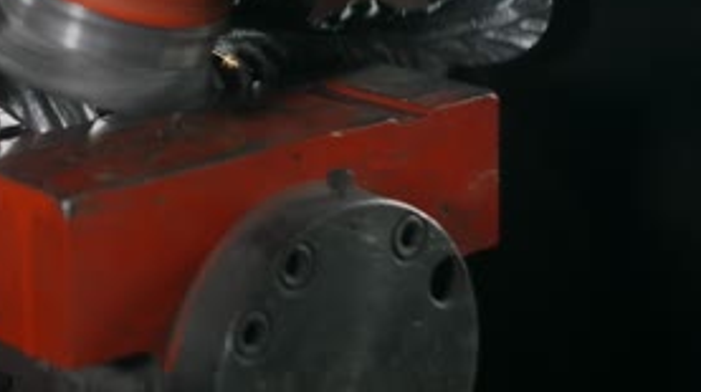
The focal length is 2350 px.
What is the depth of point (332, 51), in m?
0.883
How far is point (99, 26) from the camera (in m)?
0.776
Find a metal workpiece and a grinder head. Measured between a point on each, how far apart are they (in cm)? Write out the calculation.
Metal workpiece: pixel (370, 31), depth ~ 90.8 cm
Grinder head: pixel (107, 6), depth ~ 77.2 cm
Offset in the image plane ~ 10.2 cm
Depth offset = 90.8 - 77.2 = 13.6 cm
Total distance = sqrt(offset in the image plane**2 + depth offset**2) = sqrt(10.2**2 + 13.6**2) = 17.0 cm
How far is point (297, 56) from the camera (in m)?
0.870
